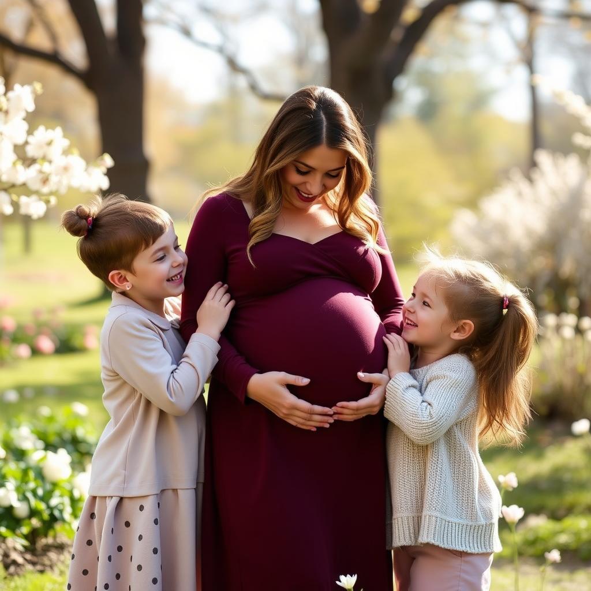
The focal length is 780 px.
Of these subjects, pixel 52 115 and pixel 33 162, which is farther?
pixel 52 115

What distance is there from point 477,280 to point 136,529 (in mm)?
1357

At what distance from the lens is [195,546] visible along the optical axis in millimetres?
2574

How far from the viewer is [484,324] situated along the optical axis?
8.47ft

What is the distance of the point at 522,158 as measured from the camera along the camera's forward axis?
32812 mm

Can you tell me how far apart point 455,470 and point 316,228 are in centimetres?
93

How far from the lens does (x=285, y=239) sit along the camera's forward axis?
8.50ft

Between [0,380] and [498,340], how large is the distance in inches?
258

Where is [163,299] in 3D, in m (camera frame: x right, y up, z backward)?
(-0.46, -0.01, -2.70)

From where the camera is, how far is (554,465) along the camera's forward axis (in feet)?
19.2

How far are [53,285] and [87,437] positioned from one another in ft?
44.0

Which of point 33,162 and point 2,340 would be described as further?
point 2,340

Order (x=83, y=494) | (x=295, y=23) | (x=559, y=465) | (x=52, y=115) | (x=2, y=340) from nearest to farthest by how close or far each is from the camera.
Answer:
(x=83, y=494) → (x=559, y=465) → (x=2, y=340) → (x=52, y=115) → (x=295, y=23)

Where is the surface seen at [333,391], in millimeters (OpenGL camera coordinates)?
(121, -305, -2492)

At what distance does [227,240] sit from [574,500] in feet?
12.1

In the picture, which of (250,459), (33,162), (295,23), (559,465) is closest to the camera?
(250,459)

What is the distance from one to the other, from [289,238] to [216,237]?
24 centimetres

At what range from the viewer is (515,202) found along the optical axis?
9148 mm

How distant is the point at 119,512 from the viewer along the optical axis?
248 cm

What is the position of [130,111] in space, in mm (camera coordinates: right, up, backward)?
(-2243, 2502, -10594)

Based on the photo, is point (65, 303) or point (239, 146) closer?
point (65, 303)

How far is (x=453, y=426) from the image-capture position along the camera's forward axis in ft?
8.40

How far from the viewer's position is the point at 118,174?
1052cm
